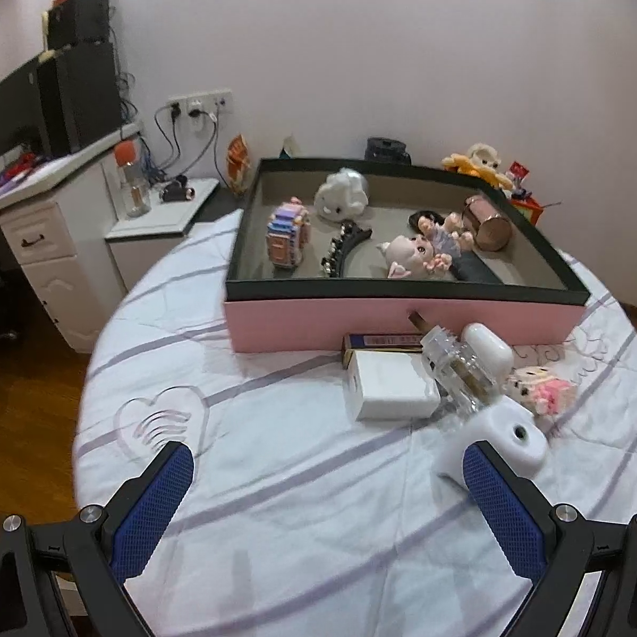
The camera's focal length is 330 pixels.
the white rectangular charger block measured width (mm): 55
